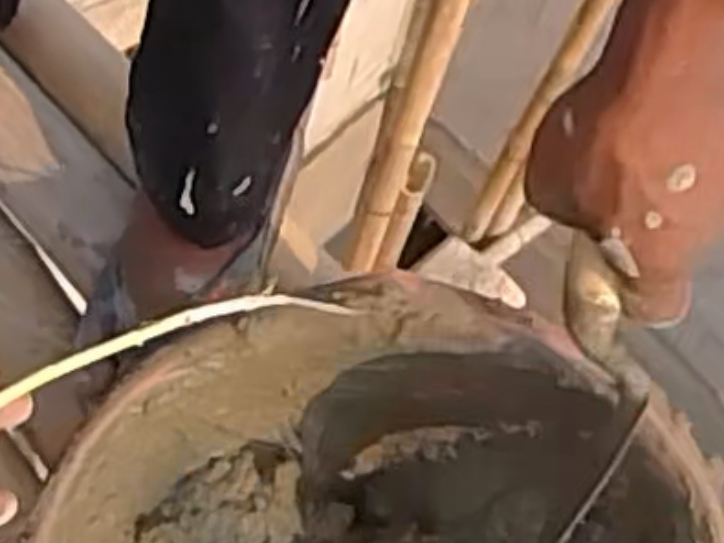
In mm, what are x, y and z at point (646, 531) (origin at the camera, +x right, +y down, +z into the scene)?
(126, 118, 552)

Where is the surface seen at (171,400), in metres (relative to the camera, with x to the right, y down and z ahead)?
(-0.090, 0.061, 0.555)

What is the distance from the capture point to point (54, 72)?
84.4cm

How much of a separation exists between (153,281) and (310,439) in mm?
164

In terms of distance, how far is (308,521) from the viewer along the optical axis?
613mm

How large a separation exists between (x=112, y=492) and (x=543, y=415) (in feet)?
0.695

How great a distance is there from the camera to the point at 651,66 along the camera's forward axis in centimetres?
41.8

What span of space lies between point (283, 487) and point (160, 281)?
0.180m

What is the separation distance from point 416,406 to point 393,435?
0.029 metres

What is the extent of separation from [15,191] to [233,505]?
34.4 cm

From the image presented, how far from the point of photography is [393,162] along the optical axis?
7.361 feet

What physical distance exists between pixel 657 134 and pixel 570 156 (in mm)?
33

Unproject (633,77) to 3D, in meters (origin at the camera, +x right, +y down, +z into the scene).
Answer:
(0.088, -0.063, 0.423)

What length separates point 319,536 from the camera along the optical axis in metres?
0.610

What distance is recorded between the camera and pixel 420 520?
2.004 ft

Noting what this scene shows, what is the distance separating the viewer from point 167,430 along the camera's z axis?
0.571 metres

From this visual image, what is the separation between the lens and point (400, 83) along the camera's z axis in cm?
220.8

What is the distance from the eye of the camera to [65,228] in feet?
2.622
